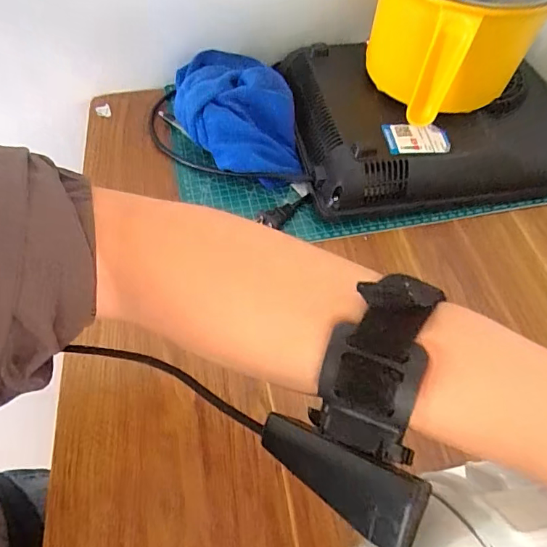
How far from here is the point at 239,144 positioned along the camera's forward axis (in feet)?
1.61

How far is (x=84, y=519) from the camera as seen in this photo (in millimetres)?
321

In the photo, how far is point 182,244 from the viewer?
0.651ft

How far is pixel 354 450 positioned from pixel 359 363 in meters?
0.04

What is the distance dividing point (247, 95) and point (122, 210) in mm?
326

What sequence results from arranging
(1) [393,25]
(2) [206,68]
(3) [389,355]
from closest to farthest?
(3) [389,355] < (1) [393,25] < (2) [206,68]

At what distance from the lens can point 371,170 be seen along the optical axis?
46.0 centimetres

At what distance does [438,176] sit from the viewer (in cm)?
47.5

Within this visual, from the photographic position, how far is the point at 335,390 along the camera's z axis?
18.0 centimetres

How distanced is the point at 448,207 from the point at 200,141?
11.16 inches

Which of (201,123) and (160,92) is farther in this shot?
(160,92)

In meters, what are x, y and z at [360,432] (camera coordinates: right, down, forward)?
(0.035, 0.066, 0.194)

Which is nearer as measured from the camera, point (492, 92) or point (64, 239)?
point (64, 239)

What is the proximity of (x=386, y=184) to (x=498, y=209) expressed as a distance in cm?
13.4

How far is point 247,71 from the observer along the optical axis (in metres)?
0.50

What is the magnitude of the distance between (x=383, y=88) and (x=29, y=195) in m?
0.43

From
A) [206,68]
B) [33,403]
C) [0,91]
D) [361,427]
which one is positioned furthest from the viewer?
[33,403]

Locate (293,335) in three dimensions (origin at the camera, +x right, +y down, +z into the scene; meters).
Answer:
(0.008, 0.025, 0.188)

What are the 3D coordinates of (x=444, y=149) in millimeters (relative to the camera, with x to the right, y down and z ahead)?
(173, -128, 469)

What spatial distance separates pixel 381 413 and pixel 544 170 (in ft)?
1.50

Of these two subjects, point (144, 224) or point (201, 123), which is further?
point (201, 123)

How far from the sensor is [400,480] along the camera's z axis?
0.599ft

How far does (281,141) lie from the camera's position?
1.607ft
